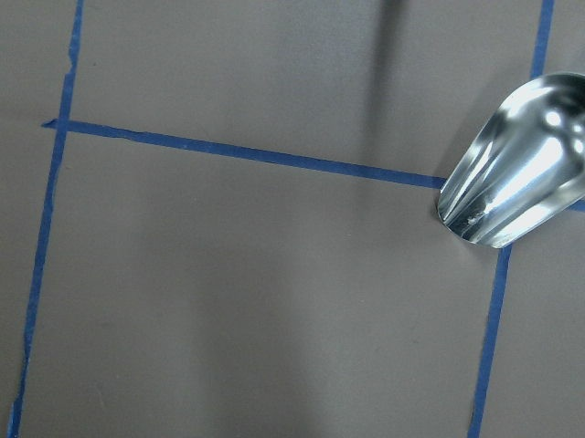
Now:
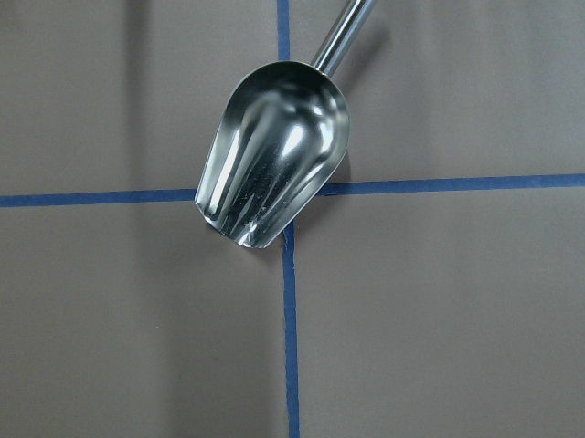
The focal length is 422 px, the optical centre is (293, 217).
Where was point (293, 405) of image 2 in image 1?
[481, 396]
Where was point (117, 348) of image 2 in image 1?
[321, 313]
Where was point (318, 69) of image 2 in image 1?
out of view
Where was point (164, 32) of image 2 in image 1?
[421, 15]
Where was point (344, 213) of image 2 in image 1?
[565, 228]
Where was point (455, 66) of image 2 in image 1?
out of view
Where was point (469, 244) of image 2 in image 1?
out of view
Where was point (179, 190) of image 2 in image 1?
[406, 173]
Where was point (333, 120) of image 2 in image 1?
out of view
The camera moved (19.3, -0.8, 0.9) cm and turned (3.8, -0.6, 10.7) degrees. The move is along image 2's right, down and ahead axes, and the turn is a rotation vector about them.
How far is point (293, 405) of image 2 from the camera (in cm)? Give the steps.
Same point in image 1: (481, 396)
Lens distortion: small
Corrected for the turn = (481, 396) rotated by (-3.8, 0.6, -10.7) degrees = (525, 391)
Parallax in x = 525 - 293 = 232 px
Pixels from centre = 525 - 293 = 232 px
Depth = (focal length · move right - pixels from centre · move ahead) / parallax = (422 · 19.3 - 232 · 0.9) / 232 = (8144.6 - 208.8) / 232 = 7935.8 / 232 = 34.2 cm
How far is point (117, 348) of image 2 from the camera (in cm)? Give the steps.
Same point in image 1: (321, 313)
Lens distortion: small
Corrected for the turn = (321, 313) rotated by (-3.8, 0.6, -10.7) degrees = (346, 335)
Parallax in x = 346 - 117 = 229 px
Pixels from centre = 346 - 293 = 53 px
Depth = (focal length · move right - pixels from centre · move ahead) / parallax = (422 · 19.3 - 53 · 0.9) / 229 = (8144.6 - 47.7) / 229 = 8096.9 / 229 = 35.4 cm
